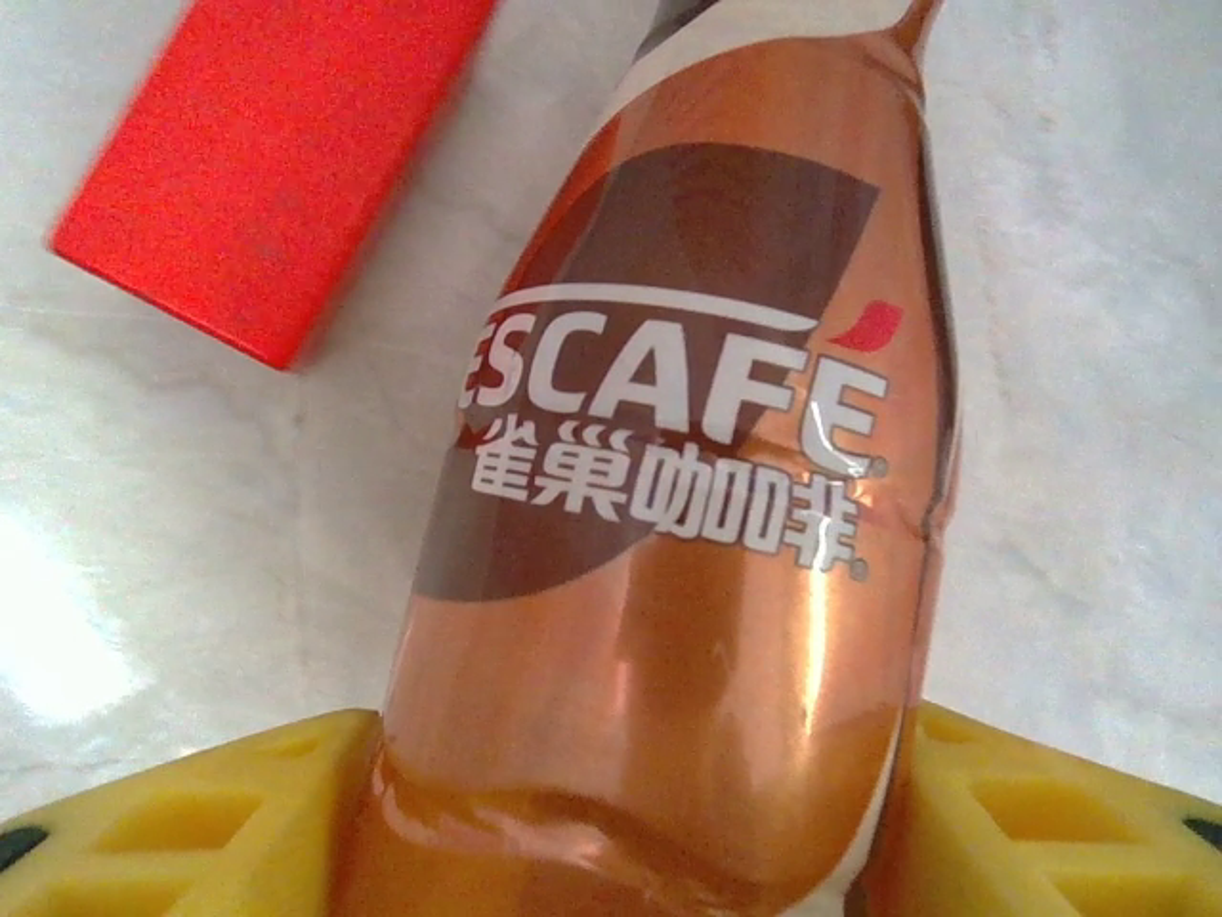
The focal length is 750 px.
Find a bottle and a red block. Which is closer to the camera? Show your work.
Bottle: at (655, 682), depth ≈ 6.0 cm
Red block: at (243, 180), depth ≈ 8.8 cm
Compare the depths: 6.0 < 8.8
Answer: bottle
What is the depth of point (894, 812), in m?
0.072
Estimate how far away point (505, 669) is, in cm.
6.3
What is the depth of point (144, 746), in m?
0.117
